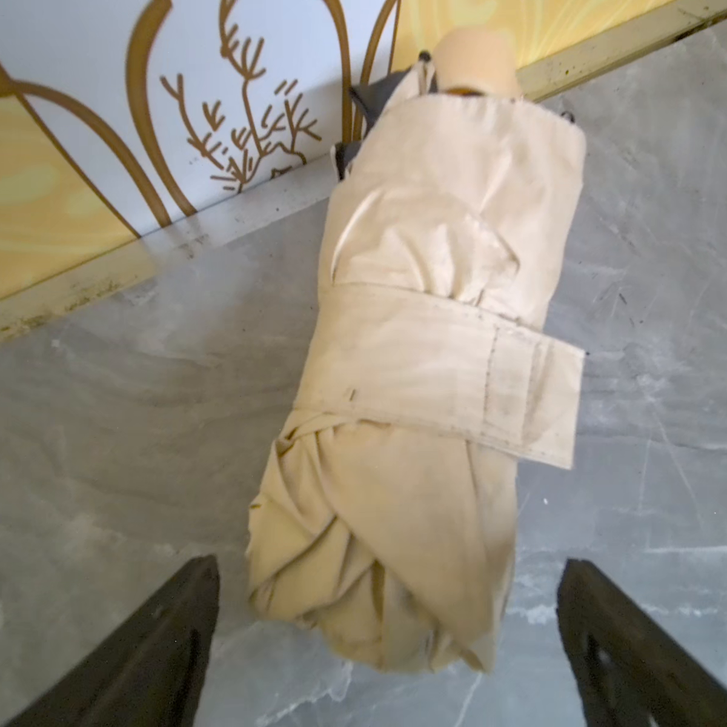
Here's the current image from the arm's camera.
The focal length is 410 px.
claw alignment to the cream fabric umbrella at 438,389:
right: 1.2cm, up: 3.9cm
